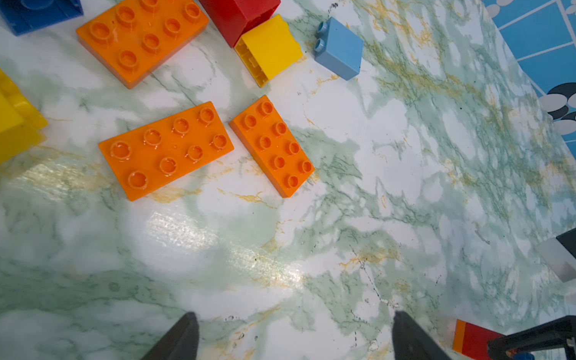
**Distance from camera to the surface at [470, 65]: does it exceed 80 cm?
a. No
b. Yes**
a

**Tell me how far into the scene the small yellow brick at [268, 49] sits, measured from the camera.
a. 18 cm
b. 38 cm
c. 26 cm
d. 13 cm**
a

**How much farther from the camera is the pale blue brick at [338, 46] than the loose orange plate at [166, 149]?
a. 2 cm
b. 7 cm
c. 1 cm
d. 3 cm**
b

